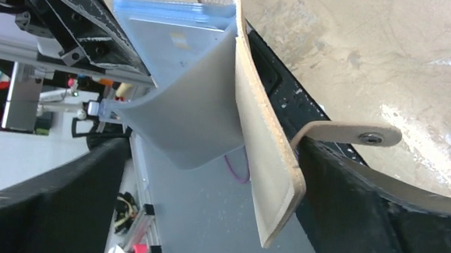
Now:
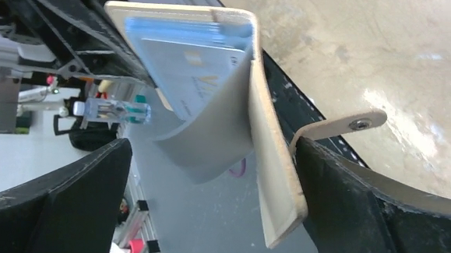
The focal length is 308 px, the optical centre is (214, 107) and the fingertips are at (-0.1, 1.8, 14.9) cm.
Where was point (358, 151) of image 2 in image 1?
[367, 159]
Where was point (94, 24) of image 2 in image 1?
[94, 10]
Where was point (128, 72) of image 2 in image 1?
[125, 60]
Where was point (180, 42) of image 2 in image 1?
[165, 22]
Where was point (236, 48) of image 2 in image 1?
[219, 29]
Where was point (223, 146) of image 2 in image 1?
[212, 128]
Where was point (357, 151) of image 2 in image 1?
[365, 159]
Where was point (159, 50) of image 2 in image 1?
[146, 31]
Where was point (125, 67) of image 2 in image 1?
[122, 55]
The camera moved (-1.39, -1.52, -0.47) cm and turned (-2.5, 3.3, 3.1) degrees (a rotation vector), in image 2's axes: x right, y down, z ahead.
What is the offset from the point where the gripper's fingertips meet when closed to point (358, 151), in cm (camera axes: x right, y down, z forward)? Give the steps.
Match in image 1: (367, 159)
Lens distortion: small
Without the rotation = (367, 159) rotated by (2.5, -3.3, -3.1) degrees = (347, 137)
Disparity in y = 137 - 151 = -14 px
Pixels from centre = 137 - 107 = 30 px
Depth = (focal length × move down - pixels from centre × move ahead) / disparity = (308 × (-1.52) - 30 × (-0.47)) / (-14) = (-468.16 - (-14.1)) / (-14) = -454.06 / (-14) = 32.4 cm
Right of the camera ≈ 15.4 cm
Down from the camera ≈ 4.7 cm
Offset = (right, down, depth) - fingertips = (15.4, 4.7, 32.4) - (-0.1, 1.8, 14.9) = (15.5, 2.9, 17.5) cm
Between the fingers? no
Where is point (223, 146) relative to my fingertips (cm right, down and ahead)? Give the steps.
Match in image 1: (212, 128)
Lens distortion: small
Without the rotation = (212, 128) rotated by (2.5, -3.3, -3.1) degrees = (195, 115)
Disparity in y = 115 - 146 = -31 px
Pixels from centre = 115 - 107 = 8 px
Depth = (focal length × move down - pixels from centre × move ahead) / disparity = (308 × (-1.52) - 8 × (-0.47)) / (-31) = (-468.16 - (-3.76)) / (-31) = -464.4 / (-31) = 15.0 cm
Right of the camera = (x - centre x) × depth / focal length = (223 - 214) × 15.0 / 308 = 0.4 cm
Down from the camera = (y - centre y) × depth / focal length = (146 - 107) × 15.0 / 308 = 1.9 cm
Offset = (right, down, depth) - fingertips = (0.4, 1.9, 15.0) - (-0.1, 1.8, 14.9) = (0.5, 0.1, 0.1) cm
Between the fingers? yes
